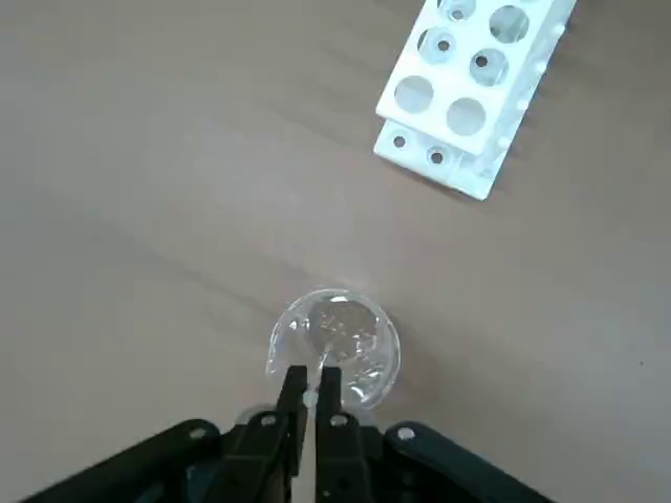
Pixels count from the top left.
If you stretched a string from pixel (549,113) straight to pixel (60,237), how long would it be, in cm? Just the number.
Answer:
43.1
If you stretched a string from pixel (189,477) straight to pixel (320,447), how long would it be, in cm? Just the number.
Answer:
3.4
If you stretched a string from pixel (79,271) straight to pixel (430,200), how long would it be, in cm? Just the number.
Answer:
30.9
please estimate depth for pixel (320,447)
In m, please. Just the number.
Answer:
0.096
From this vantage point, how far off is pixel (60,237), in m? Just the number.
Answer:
0.354
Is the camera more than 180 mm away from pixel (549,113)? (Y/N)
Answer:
Y
